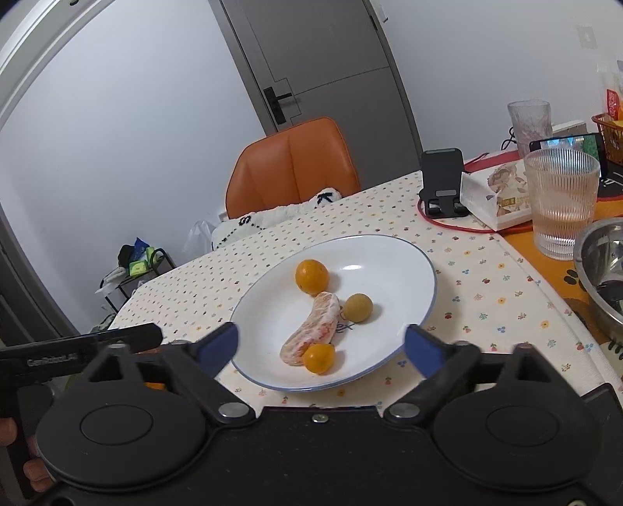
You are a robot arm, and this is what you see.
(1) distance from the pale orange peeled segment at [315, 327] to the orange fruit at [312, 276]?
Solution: Roughly 7.6 cm in a straight line.
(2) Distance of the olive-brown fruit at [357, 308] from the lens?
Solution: Close to 25.8 cm.
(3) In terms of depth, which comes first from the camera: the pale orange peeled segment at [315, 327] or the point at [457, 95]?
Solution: Should be the pale orange peeled segment at [315, 327].
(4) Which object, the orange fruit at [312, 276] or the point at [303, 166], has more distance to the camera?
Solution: The point at [303, 166] is the more distant one.
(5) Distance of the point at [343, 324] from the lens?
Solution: 27.4 cm or so.
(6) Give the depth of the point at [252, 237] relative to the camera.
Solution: Maybe 58.4 cm.
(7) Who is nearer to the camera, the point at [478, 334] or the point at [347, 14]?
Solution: The nearer one is the point at [478, 334].
